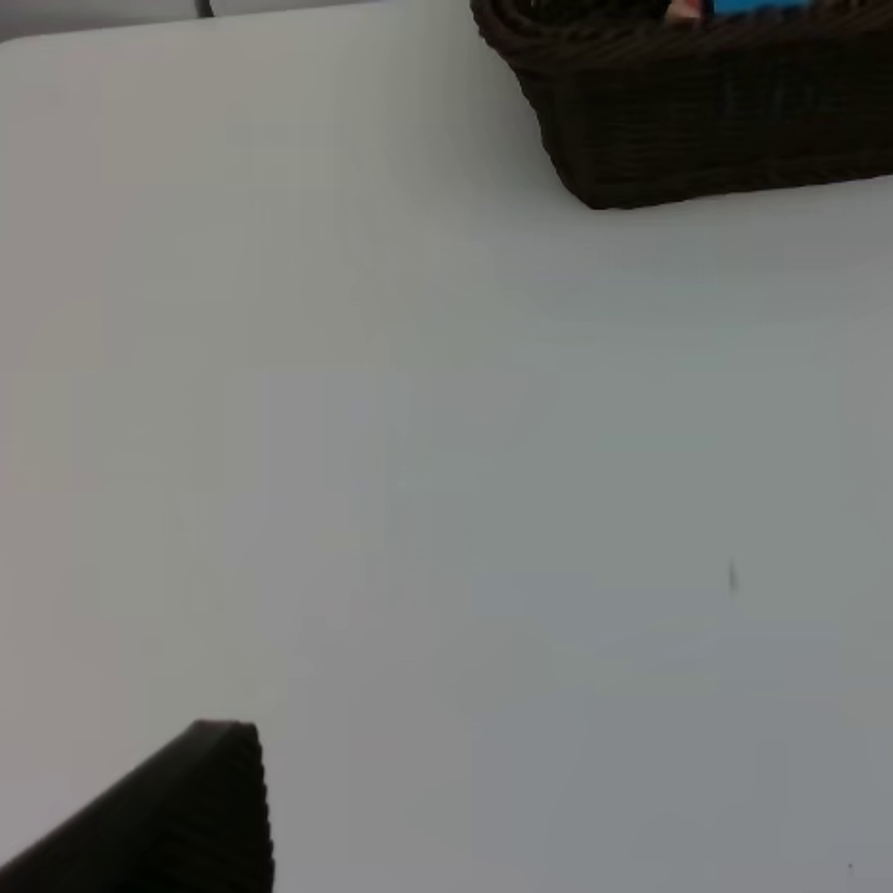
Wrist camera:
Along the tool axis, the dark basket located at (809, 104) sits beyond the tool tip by 37.1cm.
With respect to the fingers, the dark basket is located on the right.
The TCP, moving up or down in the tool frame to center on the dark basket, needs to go 2.7cm up.
